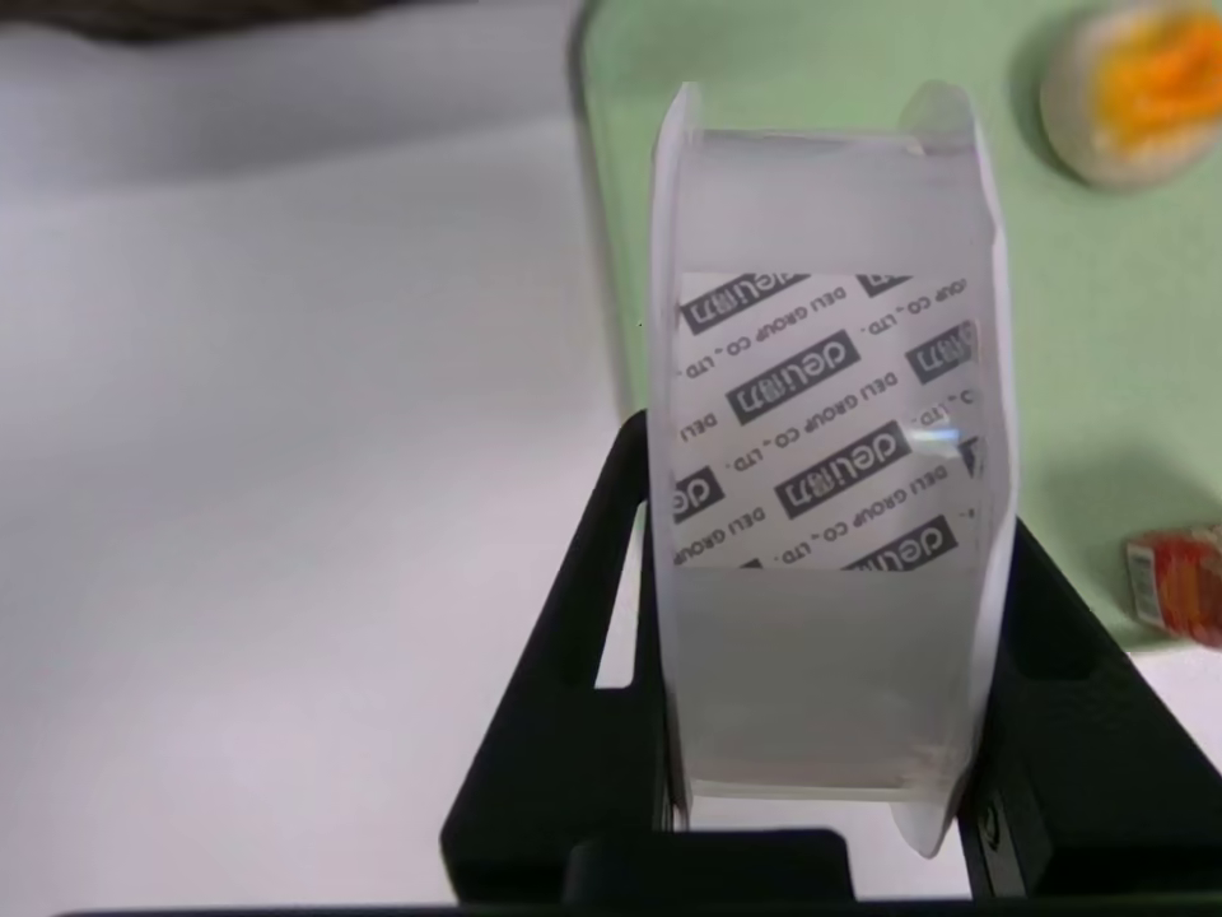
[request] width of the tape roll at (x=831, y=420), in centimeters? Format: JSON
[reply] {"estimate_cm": 4}
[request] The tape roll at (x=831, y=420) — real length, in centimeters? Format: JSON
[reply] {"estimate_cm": 8}
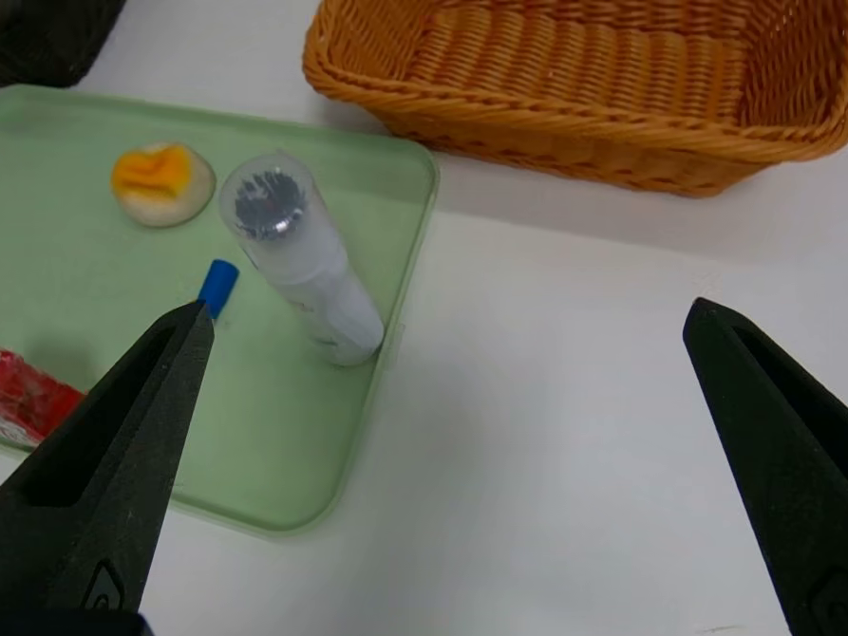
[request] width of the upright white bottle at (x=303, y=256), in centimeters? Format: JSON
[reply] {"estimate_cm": 4}
